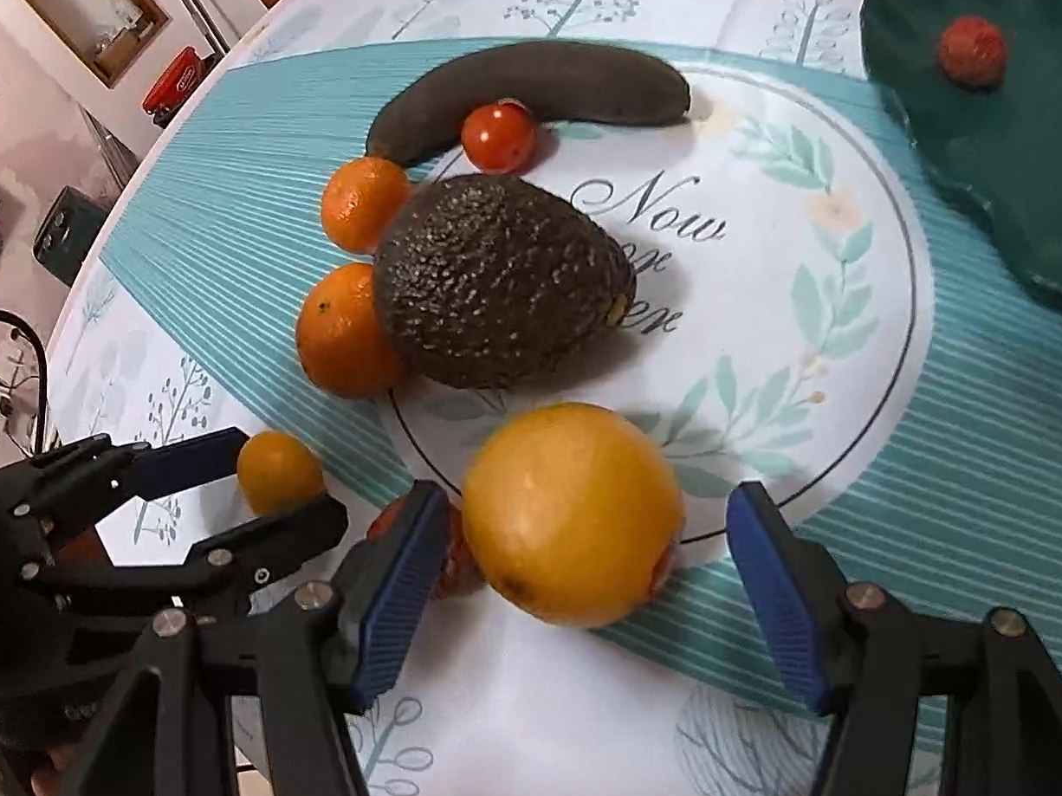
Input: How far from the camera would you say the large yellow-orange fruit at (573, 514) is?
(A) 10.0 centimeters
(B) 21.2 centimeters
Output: (A)
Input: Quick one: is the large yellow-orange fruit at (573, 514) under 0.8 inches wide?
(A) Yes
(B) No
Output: (B)
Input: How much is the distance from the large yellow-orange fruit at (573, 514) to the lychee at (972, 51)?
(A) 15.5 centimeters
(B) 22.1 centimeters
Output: (B)
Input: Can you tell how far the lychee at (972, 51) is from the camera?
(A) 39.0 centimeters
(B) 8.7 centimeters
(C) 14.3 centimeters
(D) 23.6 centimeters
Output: (C)
